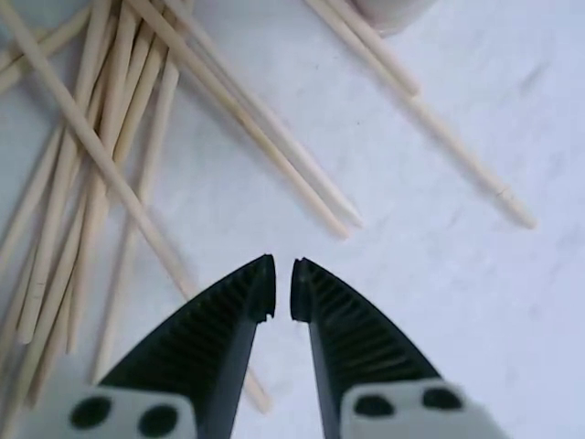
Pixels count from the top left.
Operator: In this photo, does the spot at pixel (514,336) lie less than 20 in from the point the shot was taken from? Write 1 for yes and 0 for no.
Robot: 1
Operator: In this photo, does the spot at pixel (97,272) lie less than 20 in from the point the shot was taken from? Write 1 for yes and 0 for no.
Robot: 1
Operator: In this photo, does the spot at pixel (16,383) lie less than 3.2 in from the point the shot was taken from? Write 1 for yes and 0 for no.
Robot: 0
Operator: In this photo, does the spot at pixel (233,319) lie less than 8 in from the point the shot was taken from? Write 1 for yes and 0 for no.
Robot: 1
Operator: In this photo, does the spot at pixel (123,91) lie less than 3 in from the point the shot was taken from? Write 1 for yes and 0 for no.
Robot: 0
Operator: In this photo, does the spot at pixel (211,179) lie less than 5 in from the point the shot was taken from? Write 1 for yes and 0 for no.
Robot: 0
